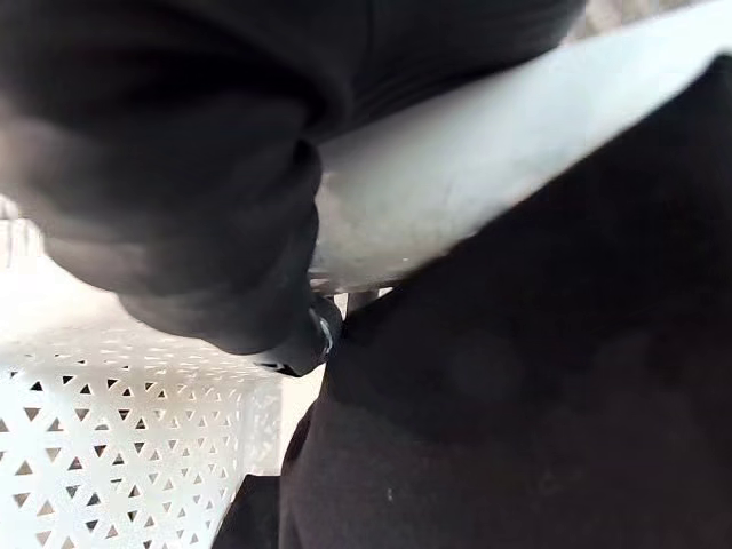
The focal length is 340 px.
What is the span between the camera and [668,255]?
71 mm

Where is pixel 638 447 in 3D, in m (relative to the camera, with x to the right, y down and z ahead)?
(0.056, 0.032, 0.068)

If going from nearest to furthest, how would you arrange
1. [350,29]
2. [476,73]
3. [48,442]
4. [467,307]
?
[350,29], [476,73], [467,307], [48,442]

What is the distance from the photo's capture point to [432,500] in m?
0.088

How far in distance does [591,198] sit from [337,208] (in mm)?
59

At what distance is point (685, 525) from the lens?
0.060 m

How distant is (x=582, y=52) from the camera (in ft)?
0.219

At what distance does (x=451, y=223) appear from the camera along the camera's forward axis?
3.40 inches

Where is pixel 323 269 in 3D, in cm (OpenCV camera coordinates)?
(-1.0, -0.5, 9.9)

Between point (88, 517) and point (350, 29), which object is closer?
point (350, 29)

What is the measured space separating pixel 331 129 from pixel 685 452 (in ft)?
0.288

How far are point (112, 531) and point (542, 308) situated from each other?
216 mm

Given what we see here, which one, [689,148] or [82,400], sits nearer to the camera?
[689,148]

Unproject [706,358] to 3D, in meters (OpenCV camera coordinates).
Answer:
(0.066, 0.013, 0.065)

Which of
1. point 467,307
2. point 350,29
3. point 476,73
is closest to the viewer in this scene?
point 350,29

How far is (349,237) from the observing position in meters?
0.089

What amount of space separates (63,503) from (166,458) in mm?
50

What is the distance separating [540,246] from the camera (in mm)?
85

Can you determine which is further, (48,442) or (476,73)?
(48,442)

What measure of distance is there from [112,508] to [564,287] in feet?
0.715

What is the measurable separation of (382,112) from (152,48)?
0.141ft

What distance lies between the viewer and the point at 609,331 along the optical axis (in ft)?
0.249

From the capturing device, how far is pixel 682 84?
71mm
